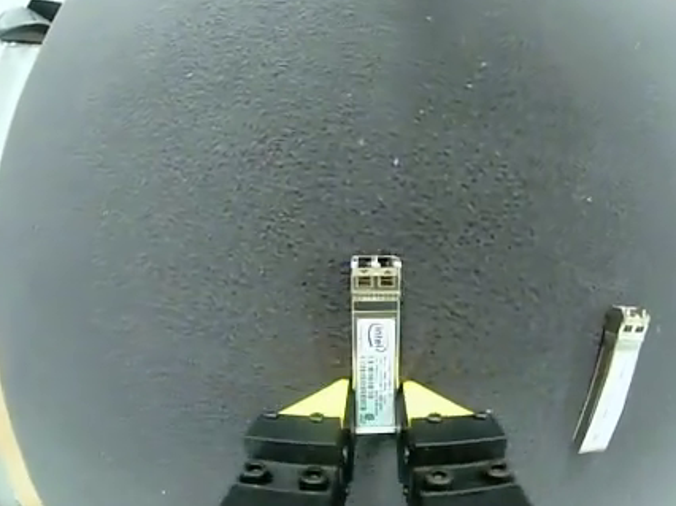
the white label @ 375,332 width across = 1.3 cm.
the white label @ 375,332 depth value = 9.5 cm.
